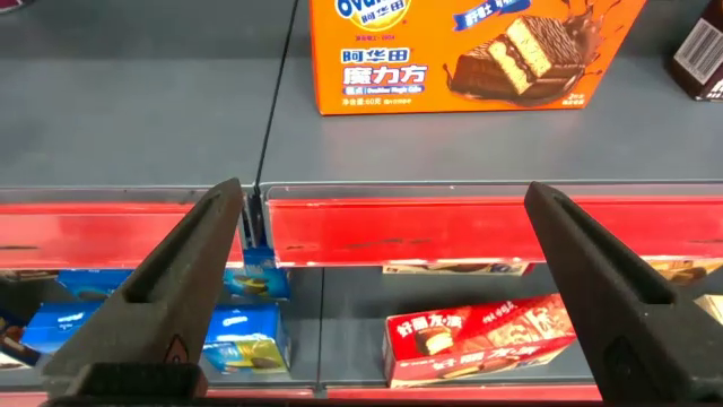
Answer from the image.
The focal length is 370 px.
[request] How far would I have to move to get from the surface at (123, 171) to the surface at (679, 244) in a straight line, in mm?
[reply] The distance is about 329 mm.
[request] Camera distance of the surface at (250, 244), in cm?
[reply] Roughly 21.7 cm from the viewpoint.
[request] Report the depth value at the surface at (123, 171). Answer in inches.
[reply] The depth is 8.3 in.
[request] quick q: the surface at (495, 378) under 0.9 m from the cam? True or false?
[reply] True
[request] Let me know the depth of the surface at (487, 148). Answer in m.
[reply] Looks like 0.220 m.
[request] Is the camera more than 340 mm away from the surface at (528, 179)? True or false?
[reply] False
